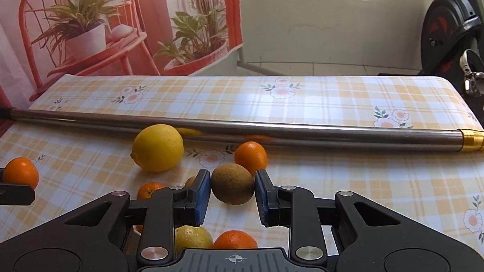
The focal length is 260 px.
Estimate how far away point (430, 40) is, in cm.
91.9
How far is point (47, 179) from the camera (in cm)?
31.9
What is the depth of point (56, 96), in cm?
52.6
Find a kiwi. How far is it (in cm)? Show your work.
Pixel: (231, 180)
Endpoints: (232, 163), (232, 204)
Span in the image = 204 - 163 = 41 px
Real span ≈ 2.2 cm
Distance from the camera = focal length × real span / span in the image = 260 × 2.2 / 41 = 14.0 cm
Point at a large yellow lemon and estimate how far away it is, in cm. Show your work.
Pixel: (157, 150)
Endpoints: (133, 141), (183, 154)
Span in the image = √((183 - 133)² + (154 - 141)²) = 52 px
Real span ≈ 6.2 cm
Distance from the camera = focal length × real span / span in the image = 260 × 6.2 / 52 = 31.0 cm
